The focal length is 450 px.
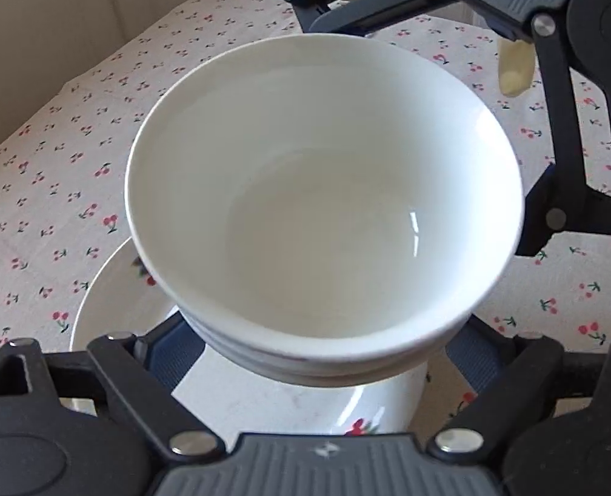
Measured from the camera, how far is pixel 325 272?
15.0cm

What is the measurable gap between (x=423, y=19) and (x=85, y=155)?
0.39m

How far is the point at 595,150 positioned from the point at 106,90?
1.579ft

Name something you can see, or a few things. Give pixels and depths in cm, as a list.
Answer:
- cherry-print tablecloth (28, 191): 35.7 cm

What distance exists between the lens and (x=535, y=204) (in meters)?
0.13

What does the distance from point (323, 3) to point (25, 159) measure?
1.193ft

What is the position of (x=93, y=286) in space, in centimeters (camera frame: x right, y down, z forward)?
(-11.8, 2.3, 23.3)

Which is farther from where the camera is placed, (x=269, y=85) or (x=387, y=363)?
(x=269, y=85)

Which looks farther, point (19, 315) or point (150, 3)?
point (150, 3)

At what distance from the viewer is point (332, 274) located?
0.15m

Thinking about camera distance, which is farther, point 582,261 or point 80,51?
point 80,51

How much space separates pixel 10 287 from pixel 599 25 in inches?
15.15

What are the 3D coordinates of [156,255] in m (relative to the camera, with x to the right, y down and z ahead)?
(-0.036, 0.002, 0.106)

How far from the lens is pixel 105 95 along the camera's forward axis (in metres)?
0.43

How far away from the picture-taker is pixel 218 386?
22.5cm

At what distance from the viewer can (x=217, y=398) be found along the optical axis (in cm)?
22.0

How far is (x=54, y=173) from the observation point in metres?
0.37

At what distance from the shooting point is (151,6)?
770 mm
